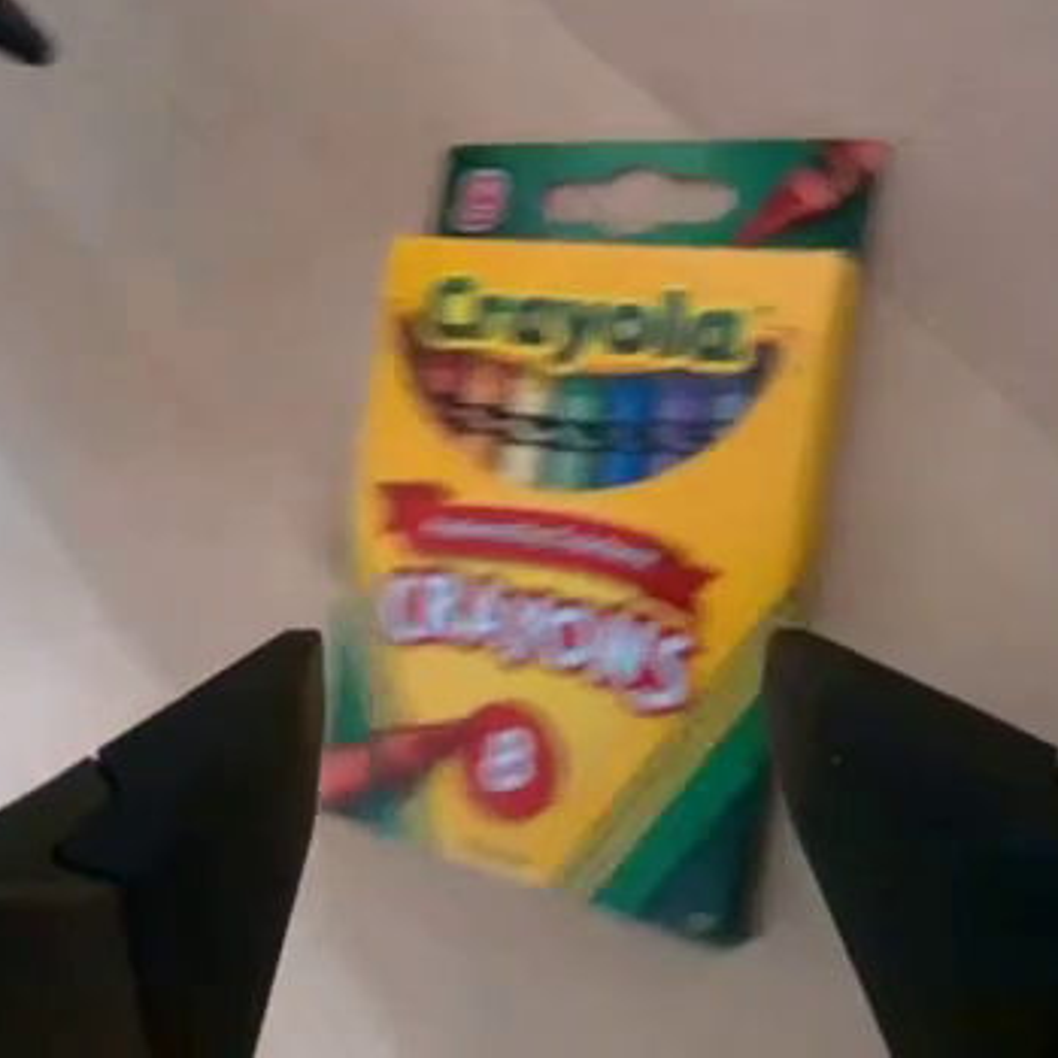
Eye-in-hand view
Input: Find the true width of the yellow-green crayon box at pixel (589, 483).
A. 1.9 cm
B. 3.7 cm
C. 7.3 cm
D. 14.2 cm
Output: C
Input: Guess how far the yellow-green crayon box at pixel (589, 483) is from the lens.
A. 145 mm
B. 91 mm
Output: A
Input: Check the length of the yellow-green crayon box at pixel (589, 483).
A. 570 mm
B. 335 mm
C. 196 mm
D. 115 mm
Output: D
